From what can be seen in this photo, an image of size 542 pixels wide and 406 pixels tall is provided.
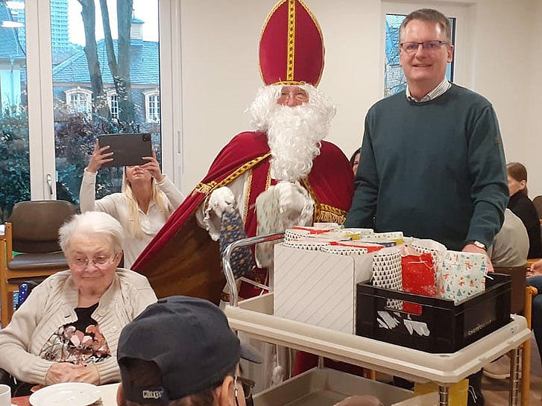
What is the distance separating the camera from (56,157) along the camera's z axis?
477cm

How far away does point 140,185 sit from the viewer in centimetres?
335

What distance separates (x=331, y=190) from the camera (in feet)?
8.24

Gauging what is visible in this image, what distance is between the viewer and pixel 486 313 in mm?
1629

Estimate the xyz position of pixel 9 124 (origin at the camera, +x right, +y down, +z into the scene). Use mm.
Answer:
(-1913, -572, 4668)

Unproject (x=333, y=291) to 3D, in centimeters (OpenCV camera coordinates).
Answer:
(16, 23, 168)

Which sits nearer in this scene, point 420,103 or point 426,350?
point 426,350

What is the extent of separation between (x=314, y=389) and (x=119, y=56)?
3451mm

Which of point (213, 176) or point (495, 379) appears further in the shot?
point (495, 379)

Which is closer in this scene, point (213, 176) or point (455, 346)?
point (455, 346)

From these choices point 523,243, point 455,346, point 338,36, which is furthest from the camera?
point 338,36

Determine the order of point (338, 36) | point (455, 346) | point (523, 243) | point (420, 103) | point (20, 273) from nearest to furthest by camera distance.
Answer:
1. point (455, 346)
2. point (420, 103)
3. point (523, 243)
4. point (20, 273)
5. point (338, 36)

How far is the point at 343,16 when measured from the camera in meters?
5.09

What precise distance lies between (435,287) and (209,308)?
0.75m

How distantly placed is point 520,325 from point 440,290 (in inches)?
11.8

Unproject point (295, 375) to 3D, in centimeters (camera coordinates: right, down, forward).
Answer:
(9, 62, 228)

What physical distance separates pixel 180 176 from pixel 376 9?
6.86 feet

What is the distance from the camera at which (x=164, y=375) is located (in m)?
0.99

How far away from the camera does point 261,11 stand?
488 cm

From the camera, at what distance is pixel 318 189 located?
98.7 inches

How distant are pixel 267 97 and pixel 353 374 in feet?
3.71

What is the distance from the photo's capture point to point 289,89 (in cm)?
259

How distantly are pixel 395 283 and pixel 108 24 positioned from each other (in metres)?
3.85
